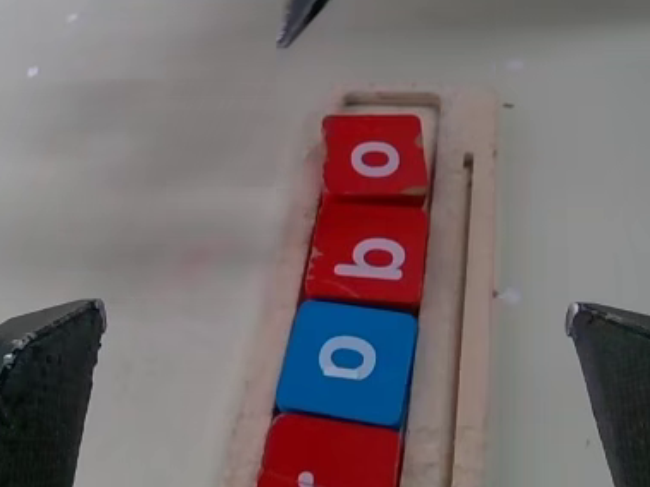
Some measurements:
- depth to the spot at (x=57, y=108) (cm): 24.4
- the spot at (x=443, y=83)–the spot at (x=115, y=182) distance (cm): 11.6
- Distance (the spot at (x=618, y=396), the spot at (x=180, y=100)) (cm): 19.0
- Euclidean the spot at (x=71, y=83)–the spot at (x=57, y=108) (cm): 1.4
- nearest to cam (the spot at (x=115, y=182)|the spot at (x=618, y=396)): spot at (x=618, y=396)
